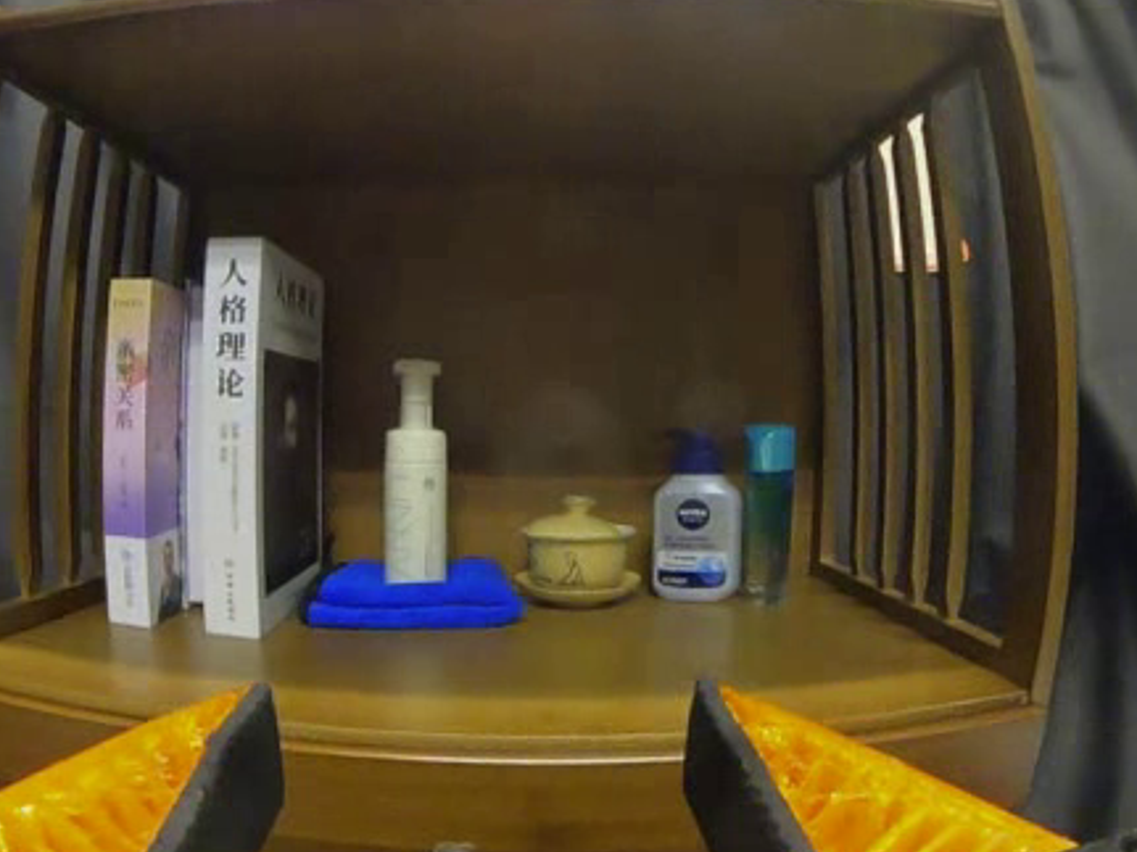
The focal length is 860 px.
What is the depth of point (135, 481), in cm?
47.0
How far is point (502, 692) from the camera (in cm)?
39.2
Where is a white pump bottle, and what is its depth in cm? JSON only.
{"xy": [410, 449], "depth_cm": 57.7}
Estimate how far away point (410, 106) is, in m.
0.526
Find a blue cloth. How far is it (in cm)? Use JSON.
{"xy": [468, 602], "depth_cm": 51.4}
